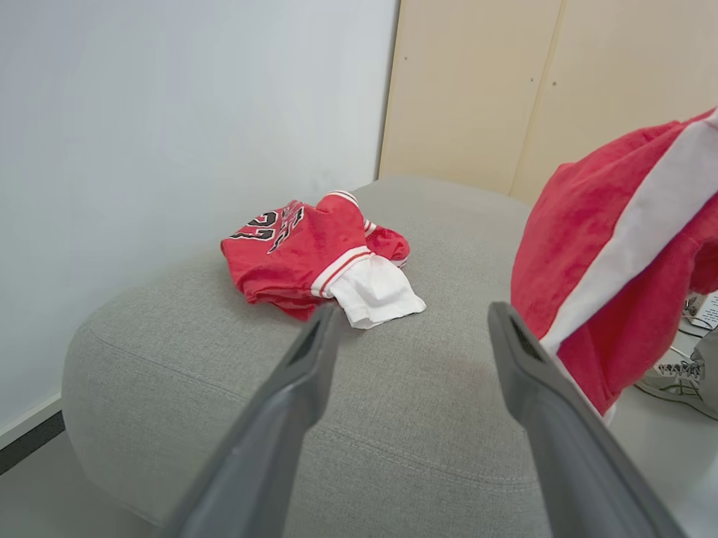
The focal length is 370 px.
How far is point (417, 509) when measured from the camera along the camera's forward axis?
285mm

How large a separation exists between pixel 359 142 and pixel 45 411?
110.6 cm

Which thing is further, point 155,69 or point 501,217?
point 501,217

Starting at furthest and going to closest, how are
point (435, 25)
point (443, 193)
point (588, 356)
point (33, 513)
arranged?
point (435, 25), point (443, 193), point (33, 513), point (588, 356)

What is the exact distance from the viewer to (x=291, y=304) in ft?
1.276

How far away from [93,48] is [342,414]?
57.9cm

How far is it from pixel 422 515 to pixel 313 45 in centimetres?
101.6

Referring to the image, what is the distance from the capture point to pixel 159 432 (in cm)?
35.7

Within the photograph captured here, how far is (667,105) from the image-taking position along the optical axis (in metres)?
0.985

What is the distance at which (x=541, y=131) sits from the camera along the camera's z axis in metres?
1.177

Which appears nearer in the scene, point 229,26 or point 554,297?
point 554,297

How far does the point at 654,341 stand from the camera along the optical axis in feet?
0.528

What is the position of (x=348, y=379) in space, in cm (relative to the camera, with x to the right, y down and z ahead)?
(-1.0, 10.0, 33.7)

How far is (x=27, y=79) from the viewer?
0.461m

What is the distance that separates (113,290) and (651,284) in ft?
2.427

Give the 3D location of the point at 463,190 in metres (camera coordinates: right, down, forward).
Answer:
(0.250, -0.190, 0.871)

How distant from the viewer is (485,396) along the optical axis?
32.7 cm

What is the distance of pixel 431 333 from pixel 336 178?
0.959m

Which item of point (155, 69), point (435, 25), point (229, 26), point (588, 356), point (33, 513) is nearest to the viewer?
point (588, 356)

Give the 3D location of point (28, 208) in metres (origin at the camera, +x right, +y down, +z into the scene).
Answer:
(-0.426, -0.078, 0.507)

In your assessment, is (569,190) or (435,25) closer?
(569,190)

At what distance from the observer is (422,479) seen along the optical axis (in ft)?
0.944

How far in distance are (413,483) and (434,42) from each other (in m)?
1.363
